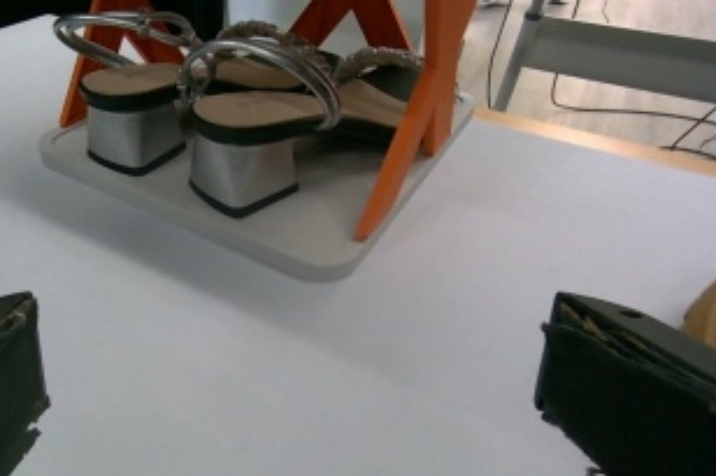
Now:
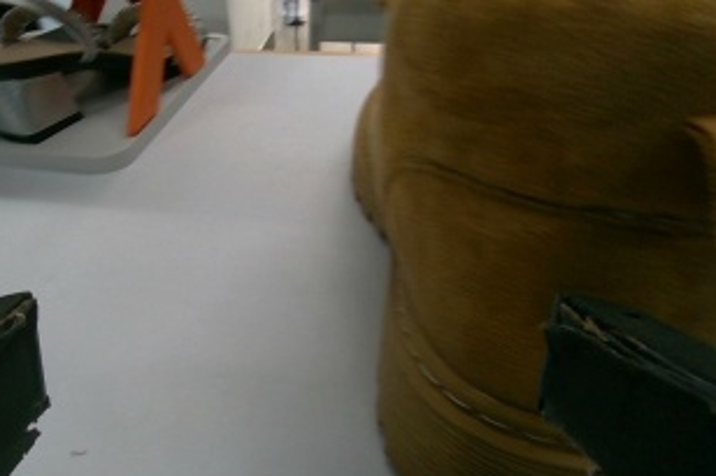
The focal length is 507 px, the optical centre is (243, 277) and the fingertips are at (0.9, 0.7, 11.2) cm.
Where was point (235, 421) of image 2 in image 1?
out of view
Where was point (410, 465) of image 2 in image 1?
out of view
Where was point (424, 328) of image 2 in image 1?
out of view
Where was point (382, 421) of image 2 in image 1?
out of view
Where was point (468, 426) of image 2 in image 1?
out of view
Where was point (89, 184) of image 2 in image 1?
[291, 289]
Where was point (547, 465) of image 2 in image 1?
out of view
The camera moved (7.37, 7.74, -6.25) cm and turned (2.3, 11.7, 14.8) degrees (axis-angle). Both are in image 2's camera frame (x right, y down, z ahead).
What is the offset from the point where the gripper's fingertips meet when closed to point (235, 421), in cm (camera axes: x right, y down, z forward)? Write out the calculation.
In image 1: out of view, so can't triangulate
Depth by eye ~ 18.7 cm
Right of the camera = (x - centre x) * depth / focal length = (235 - 243) * 18.7 / 507 = -0.3 cm
Down from the camera = (y - centre y) * depth / focal length = (421 - 277) * 18.7 / 507 = 5.3 cm
Offset = (right, down, depth) - fingertips = (-0.3, 5.3, 18.7) - (0.9, 0.7, 11.2) = (-1.2, 4.6, 7.5) cm
Would the fingertips close on that exact spot? no
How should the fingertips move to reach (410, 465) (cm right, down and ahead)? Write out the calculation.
In image 1: out of view, so can't triangulate
Depth by eye ~ 15.5 cm
Right of the camera = (x - centre x) * depth / focal length = (410 - 243) * 15.5 / 507 = 5.1 cm
Down from the camera = (y - centre y) * depth / focal length = (465 - 277) * 15.5 / 507 = 5.7 cm
Offset = (right, down, depth) - fingertips = (5.1, 5.7, 15.5) - (0.9, 0.7, 11.2) = (4.2, 5.0, 4.3) cm
Would the fingertips close on that exact spot? no
